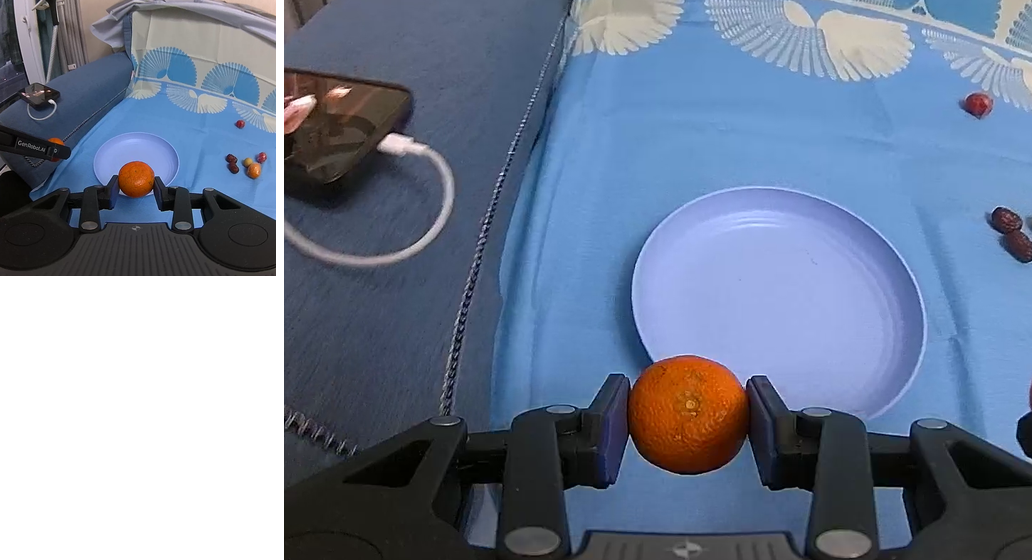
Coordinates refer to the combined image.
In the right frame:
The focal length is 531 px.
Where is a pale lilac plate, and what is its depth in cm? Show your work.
Location: (778, 283)
Opposite edges: (642, 246), (924, 341)
Size in pixels = sqrt((924 - 642)**2 + (341 - 246)**2) = 298 px
Physical size ~ 20.1 cm
Depth = focal length * physical size / size in pixels = 531 * 20.1 / 298 = 35.8 cm
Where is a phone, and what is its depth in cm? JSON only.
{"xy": [291, 123], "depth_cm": 19.9}
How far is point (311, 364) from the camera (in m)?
0.168
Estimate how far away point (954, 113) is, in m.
0.532
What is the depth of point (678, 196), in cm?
42.2
